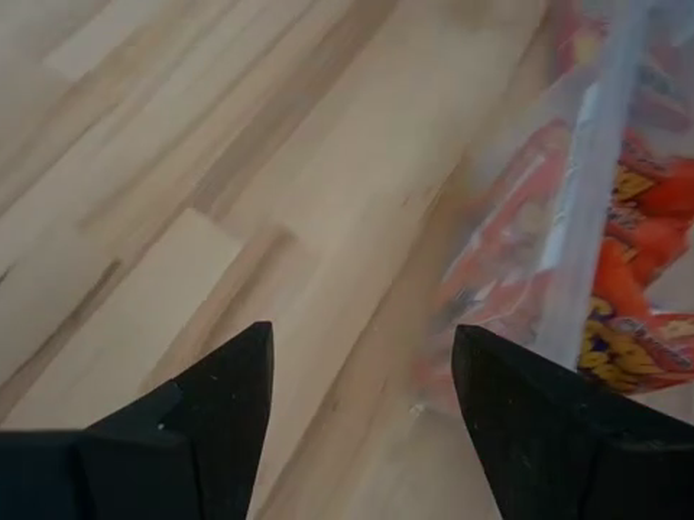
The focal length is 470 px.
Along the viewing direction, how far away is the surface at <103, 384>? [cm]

24.4 centimeters

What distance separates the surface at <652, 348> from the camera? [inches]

8.5 inches

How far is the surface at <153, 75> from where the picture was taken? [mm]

292 millimeters

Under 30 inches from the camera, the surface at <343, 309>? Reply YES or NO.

YES

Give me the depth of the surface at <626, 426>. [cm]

6.2 centimeters

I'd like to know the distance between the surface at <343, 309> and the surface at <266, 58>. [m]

0.183 meters

